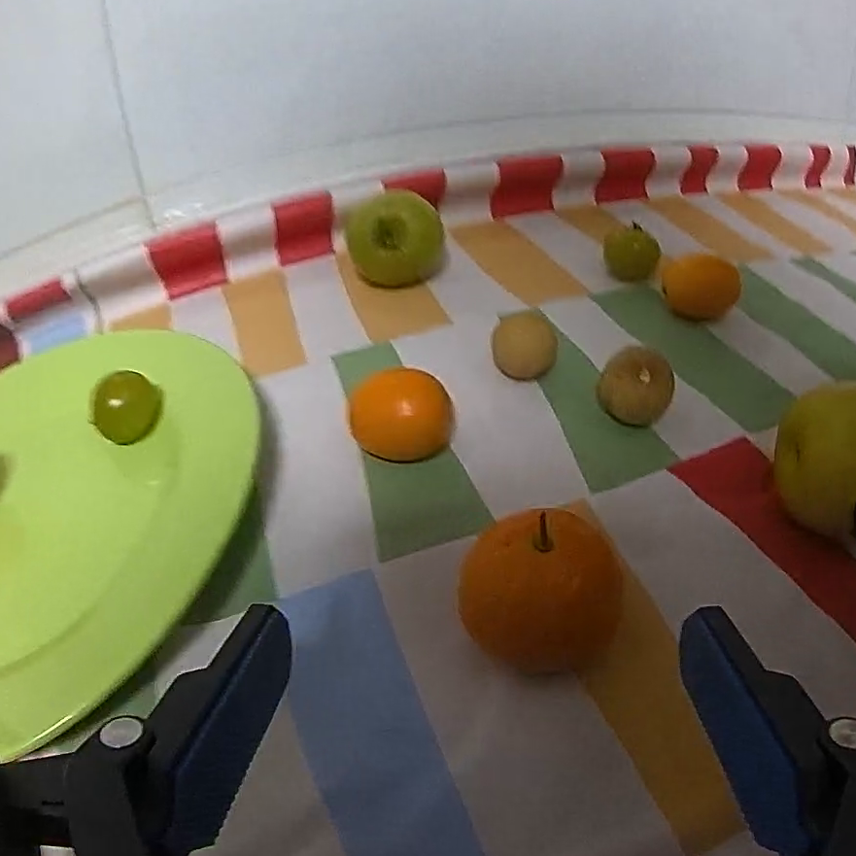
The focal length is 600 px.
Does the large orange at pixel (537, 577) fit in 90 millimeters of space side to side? yes
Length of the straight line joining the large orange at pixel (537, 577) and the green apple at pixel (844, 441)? 97 millimeters
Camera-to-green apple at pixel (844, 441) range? 147 millimeters
